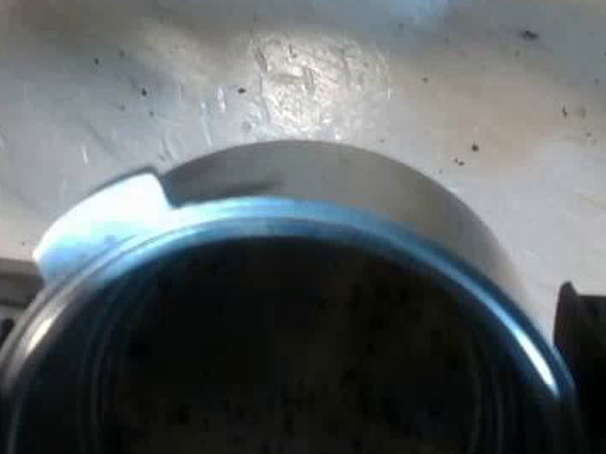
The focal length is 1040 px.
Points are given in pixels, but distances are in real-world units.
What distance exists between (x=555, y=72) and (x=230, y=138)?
0.262 ft

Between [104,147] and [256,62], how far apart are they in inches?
1.92

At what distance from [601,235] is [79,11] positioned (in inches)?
5.45

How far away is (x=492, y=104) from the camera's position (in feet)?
0.778

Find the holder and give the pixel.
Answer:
(288, 201)

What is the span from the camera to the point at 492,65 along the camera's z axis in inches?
9.24

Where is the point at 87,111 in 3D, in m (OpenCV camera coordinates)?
(-0.056, -0.030, 0.268)

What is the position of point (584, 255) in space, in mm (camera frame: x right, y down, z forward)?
(64, 7, 241)

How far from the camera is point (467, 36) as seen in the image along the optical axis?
9.22 inches

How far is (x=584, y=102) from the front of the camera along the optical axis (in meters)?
0.231

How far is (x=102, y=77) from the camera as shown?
264 millimetres

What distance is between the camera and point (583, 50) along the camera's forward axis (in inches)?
8.98

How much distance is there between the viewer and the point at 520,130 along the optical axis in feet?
0.778

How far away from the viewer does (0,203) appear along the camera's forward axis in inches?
11.20
